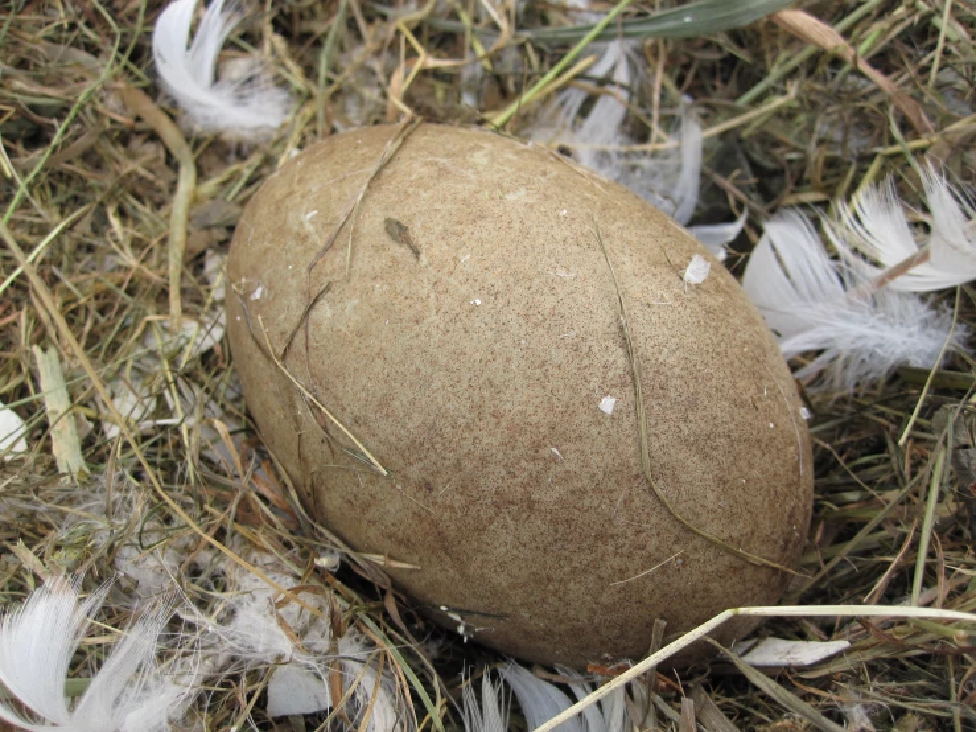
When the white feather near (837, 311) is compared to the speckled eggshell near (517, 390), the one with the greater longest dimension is the speckled eggshell.
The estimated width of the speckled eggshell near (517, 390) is 70 millimeters.
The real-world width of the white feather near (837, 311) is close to 22 millimeters.
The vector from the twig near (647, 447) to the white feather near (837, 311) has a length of 63 millimeters.
